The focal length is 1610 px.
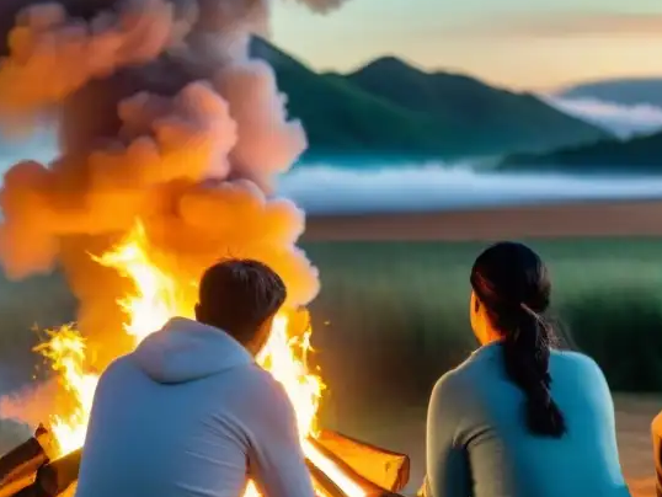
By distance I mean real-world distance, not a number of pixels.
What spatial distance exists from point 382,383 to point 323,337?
2.72 meters

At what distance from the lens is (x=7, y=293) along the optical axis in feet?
77.3

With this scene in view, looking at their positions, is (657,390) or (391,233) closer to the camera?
(657,390)

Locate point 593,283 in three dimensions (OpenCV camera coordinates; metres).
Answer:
(3.78, 0.50, 23.10)

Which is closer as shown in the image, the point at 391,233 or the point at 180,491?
the point at 180,491

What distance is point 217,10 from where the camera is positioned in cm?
1019

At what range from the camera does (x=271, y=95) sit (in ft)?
32.6

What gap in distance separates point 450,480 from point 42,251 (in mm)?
4420

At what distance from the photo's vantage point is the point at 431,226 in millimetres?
28130

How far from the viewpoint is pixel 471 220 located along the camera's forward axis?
28.3 metres

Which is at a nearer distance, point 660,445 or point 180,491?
point 180,491

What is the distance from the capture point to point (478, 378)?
20.3 ft

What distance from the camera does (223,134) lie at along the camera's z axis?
948 centimetres

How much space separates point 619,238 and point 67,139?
61.3 feet

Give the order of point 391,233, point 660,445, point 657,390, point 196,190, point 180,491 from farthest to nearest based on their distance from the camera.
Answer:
1. point 391,233
2. point 657,390
3. point 196,190
4. point 660,445
5. point 180,491

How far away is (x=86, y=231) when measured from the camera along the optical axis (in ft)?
32.3

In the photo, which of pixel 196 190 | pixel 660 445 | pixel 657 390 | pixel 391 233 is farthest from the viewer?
pixel 391 233

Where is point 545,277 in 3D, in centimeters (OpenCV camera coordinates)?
(83, 11, 623)

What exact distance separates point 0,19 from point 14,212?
3.91ft

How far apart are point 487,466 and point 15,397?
904 cm

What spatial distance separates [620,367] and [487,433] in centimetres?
1415

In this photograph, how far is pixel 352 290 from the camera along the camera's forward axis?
24.0 metres

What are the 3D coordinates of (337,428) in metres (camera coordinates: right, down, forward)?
(0.06, 1.64, 14.60)
